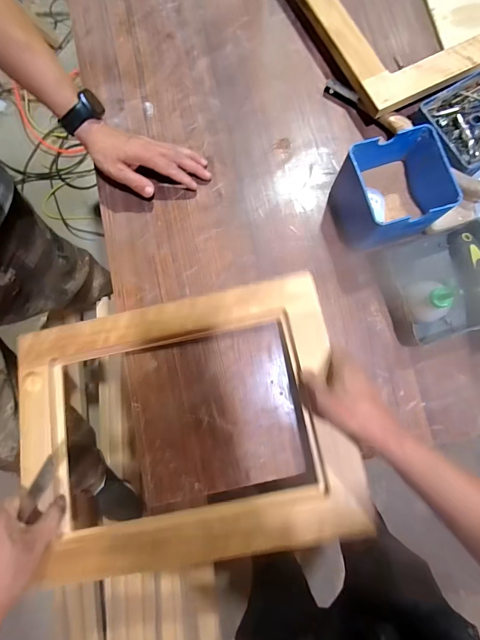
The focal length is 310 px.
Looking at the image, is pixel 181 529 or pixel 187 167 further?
pixel 187 167

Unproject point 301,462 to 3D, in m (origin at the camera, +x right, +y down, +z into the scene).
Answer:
(0.093, 0.217, 0.477)

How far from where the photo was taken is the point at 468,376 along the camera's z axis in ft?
1.634

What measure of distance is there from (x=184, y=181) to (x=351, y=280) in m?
0.315

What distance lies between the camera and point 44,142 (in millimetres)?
1354

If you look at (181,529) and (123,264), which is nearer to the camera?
(181,529)

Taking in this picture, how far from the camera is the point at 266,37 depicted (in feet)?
1.850

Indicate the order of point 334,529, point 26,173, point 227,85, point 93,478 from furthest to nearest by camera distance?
1. point 26,173
2. point 93,478
3. point 227,85
4. point 334,529

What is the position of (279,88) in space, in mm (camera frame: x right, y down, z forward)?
(70, -406, 553)

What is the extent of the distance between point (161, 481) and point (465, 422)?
18.63 inches

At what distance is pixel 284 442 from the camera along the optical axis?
481mm

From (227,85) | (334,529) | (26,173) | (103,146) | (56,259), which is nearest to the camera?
(334,529)

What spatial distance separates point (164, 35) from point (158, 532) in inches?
32.27

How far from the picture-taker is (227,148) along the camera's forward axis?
21.33 inches

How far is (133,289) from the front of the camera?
522 millimetres

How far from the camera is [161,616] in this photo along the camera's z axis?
940mm

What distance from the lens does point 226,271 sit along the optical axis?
1.695ft

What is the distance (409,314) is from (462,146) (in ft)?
0.976

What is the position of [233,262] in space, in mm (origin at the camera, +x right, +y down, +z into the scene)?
(-11, -95, 518)

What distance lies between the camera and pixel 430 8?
0.556 m

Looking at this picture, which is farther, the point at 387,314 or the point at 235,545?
the point at 387,314

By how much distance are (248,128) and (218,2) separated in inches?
10.09

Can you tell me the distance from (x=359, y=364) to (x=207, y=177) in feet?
1.293
